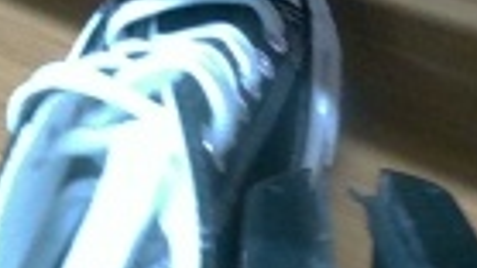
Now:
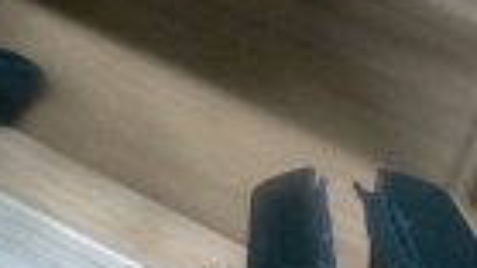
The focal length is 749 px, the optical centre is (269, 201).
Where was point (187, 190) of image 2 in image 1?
out of view
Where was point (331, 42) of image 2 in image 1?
out of view
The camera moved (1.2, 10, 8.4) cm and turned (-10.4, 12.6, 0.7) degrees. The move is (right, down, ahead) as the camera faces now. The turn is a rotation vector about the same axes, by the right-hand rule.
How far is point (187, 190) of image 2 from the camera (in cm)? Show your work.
Same point in image 1: out of view, so can't triangulate
Depth: about 27.9 cm
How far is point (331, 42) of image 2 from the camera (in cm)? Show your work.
Same point in image 1: out of view, so can't triangulate
Depth: about 32.2 cm
